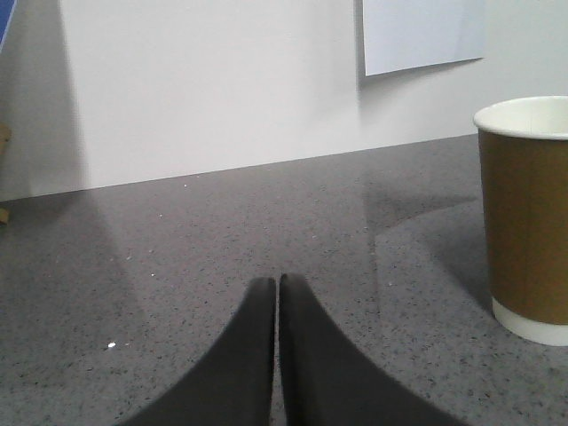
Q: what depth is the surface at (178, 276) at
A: 39.1 centimeters
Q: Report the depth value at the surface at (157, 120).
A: 66.1 centimeters
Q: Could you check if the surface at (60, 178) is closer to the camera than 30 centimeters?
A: No
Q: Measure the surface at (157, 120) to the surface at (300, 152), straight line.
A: 22.5 centimeters
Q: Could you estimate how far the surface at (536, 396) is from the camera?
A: 22.9 centimeters
